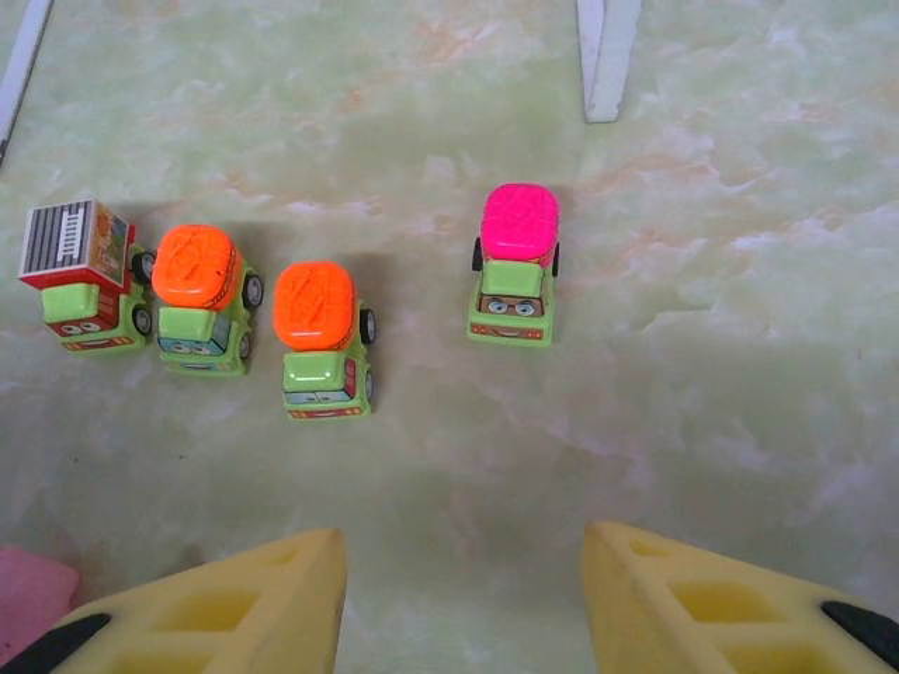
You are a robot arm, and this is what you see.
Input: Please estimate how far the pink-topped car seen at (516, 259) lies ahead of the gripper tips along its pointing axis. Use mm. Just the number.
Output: 104
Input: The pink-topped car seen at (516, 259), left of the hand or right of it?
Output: right
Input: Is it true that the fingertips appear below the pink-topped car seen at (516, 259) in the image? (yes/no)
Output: Yes.
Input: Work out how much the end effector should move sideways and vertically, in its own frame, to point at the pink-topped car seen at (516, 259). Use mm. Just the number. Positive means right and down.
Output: [19, -21]
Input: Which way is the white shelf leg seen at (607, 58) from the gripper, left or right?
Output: right
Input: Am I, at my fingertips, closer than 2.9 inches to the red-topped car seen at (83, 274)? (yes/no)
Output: No.
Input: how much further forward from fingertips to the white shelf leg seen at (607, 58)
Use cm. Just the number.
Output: 14.5
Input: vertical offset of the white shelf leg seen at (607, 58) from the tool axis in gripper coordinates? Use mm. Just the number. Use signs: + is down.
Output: -81
